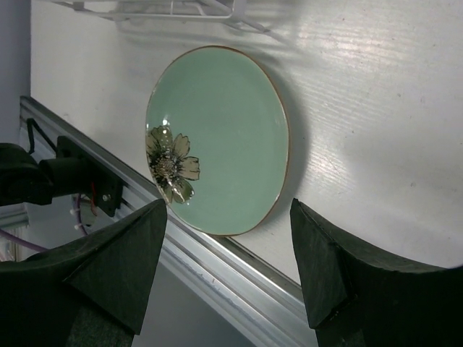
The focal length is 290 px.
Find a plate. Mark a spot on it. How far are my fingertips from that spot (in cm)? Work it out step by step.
Where the fingertips would meet: pixel (226, 207), depth ≈ 14.9 cm
Plate: pixel (224, 137), depth ≈ 30.4 cm
Forward = object depth − fingertip depth = 30.4 − 14.9 = 15.5 cm
Right of the fingertips ≈ -0.8 cm
Down from the fingertips ≈ -5.5 cm
Total distance = √(forward² + right² + down²) = √(15.5² + (-0.8)² + (-5.5)²) = 16.5 cm
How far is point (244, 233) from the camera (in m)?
0.315
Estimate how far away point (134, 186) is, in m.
0.424
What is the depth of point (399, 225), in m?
0.223
